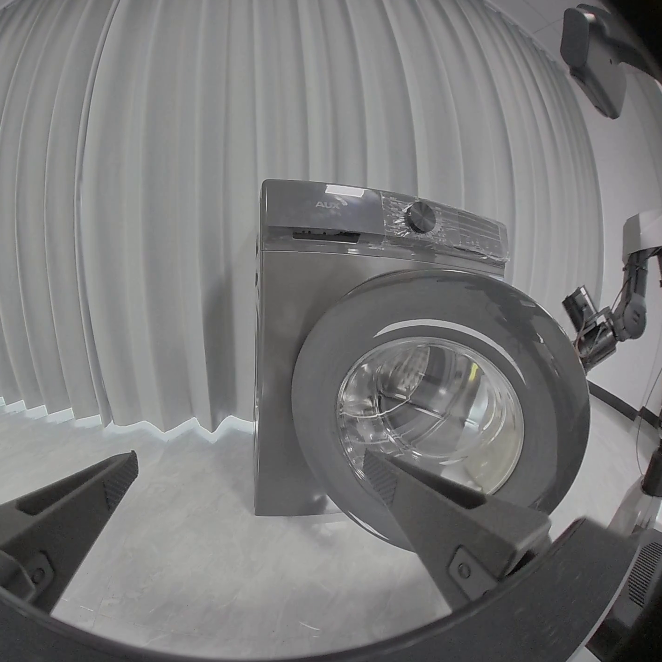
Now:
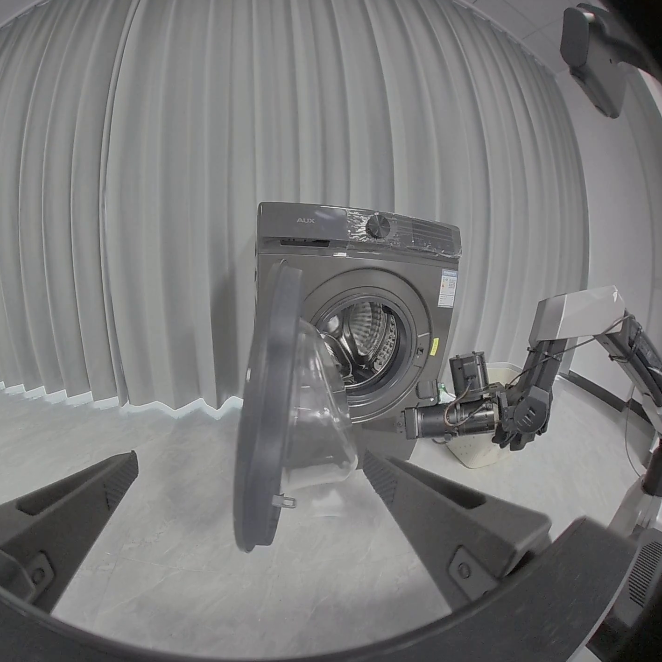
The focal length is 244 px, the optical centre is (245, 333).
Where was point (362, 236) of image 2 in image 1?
[401, 229]
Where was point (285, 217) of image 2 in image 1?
[300, 200]
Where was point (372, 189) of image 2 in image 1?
[391, 181]
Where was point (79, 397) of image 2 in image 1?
[60, 413]
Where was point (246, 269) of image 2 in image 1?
[245, 270]
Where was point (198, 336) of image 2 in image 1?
[188, 349]
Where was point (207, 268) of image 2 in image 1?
[198, 270]
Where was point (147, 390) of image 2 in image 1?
[132, 409]
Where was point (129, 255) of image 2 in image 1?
[108, 255]
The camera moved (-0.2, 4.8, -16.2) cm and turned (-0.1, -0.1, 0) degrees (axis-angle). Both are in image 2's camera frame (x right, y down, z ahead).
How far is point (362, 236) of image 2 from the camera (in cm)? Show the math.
Match in image 1: (401, 229)
Lens distortion: too large to triangulate
Depth ≈ 53.6 cm
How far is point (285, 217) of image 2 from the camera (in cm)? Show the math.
Match in image 1: (300, 200)
Lens distortion: too large to triangulate
Depth ≈ 53.7 cm
